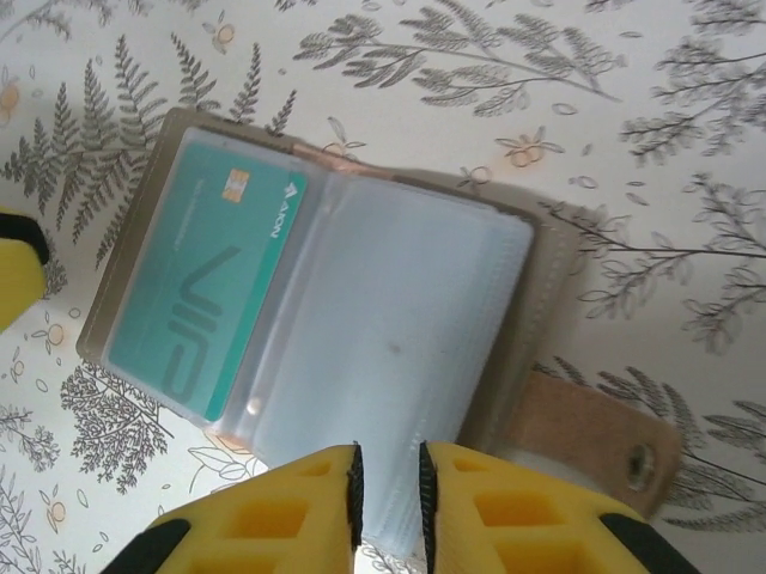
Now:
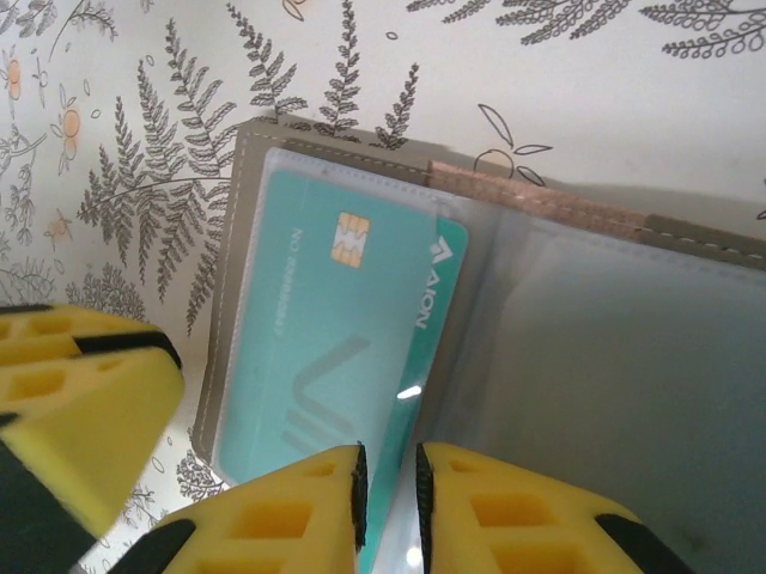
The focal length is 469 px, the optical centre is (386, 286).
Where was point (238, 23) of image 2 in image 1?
[178, 47]
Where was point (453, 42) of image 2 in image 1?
[317, 80]
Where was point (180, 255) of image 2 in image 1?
[99, 206]
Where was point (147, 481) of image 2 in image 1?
[26, 402]
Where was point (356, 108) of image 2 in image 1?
[253, 111]
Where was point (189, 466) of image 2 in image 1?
[75, 381]
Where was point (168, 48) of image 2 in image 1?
[116, 54]
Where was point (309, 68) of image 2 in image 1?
[225, 84]
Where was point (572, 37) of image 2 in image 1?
[380, 87]
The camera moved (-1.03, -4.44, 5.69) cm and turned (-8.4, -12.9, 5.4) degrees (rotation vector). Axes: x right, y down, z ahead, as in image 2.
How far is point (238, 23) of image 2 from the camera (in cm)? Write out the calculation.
Match in image 1: (178, 47)
Lens distortion: small
Corrected for the turn = (178, 47) rotated by (8.4, 12.9, -5.4) degrees = (259, -7)
Shift in y = -7 - 23 = -30 px
Pixels from centre = -7 - 286 = -293 px
Depth = (focal length × move down - pixels from centre × move ahead) / shift = (469 × (-4.44) - (-293) × 5.69) / (-30) = (-2082.36 - (-1667.17)) / (-30) = -415.19 / (-30) = 13.8 cm
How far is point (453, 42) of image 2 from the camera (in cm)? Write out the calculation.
Match in image 1: (317, 80)
Lens distortion: small
Corrected for the turn = (317, 80) rotated by (8.4, 12.9, -5.4) degrees = (398, -2)
Shift in x = 398 - 453 = -55 px
Pixels from centre = 398 - 386 = 12 px
Depth = (focal length × move right - pixels from centre × move ahead) / shift = (469 × (-1.03) - 12 × 5.69) / (-55) = (-483.07 - 68.28) / (-55) = -551.35 / (-55) = 10.0 cm
